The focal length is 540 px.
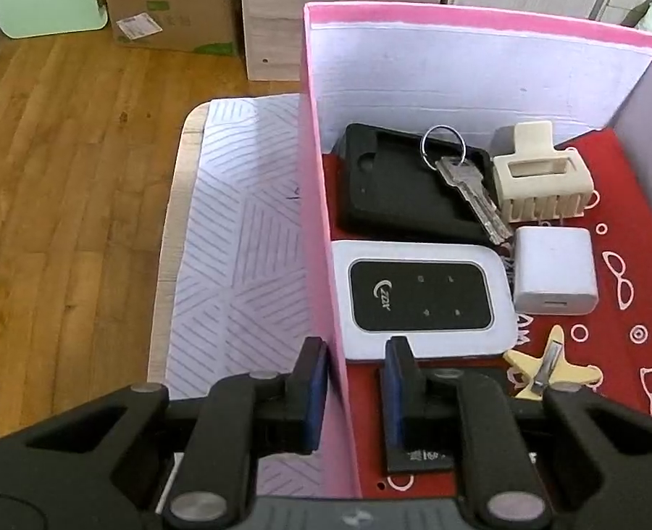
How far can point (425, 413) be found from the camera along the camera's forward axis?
9.3 centimetres

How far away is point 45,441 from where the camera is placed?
0.07 meters

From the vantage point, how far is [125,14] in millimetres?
1199

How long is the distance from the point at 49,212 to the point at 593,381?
3.698 ft

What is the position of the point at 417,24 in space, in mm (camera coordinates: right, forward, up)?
(42, 231, 111)

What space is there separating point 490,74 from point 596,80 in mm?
67

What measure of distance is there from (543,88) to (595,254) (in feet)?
0.31

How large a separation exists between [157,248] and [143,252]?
3.0cm

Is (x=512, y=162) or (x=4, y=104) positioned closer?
(x=512, y=162)

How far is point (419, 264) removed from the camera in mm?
254

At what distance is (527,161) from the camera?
28.1cm

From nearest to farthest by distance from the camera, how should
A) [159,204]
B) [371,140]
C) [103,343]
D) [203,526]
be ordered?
1. [203,526]
2. [371,140]
3. [103,343]
4. [159,204]

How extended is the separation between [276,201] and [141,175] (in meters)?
0.94

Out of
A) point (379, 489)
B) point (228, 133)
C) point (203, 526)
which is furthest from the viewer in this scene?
point (228, 133)

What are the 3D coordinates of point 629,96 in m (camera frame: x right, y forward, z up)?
(0.181, 0.277, 0.098)

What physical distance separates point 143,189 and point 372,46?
96.7 centimetres

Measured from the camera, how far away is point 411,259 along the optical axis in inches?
10.10

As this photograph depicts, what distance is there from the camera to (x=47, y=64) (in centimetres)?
128.6

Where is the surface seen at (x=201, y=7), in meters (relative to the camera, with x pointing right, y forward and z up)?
(-0.307, 1.176, 0.610)

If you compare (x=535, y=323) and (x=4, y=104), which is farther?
(x=4, y=104)

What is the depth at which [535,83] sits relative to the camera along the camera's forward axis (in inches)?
10.44

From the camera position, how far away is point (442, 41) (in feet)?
0.79
